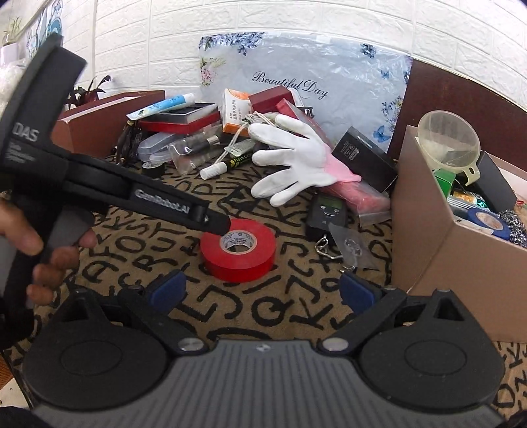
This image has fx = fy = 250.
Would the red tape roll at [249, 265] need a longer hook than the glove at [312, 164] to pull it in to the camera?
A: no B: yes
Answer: A
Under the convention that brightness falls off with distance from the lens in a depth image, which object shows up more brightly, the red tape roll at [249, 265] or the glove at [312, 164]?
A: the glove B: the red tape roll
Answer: B
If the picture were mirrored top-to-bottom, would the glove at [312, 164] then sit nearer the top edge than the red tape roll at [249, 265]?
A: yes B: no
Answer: B
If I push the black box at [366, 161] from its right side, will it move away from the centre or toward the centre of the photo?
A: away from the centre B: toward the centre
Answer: B
